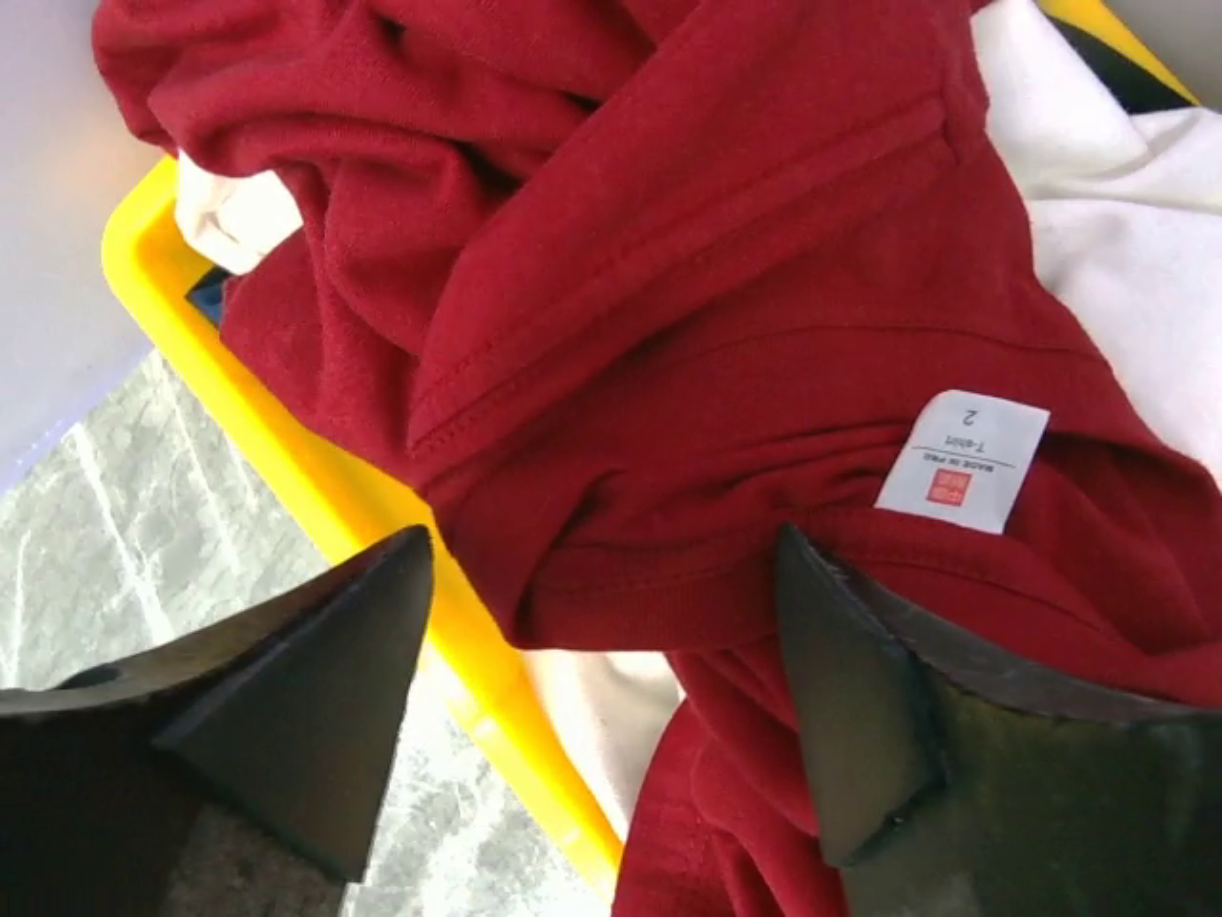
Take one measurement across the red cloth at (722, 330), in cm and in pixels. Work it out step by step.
Actual size ~ 12.2 cm
Edges: (417, 484), (1010, 185)
Apparent size = sqrt((1010 - 417)**2 + (484 - 185)**2) = 664 px
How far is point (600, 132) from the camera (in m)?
0.113
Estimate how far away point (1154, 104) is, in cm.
17.0
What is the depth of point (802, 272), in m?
0.131
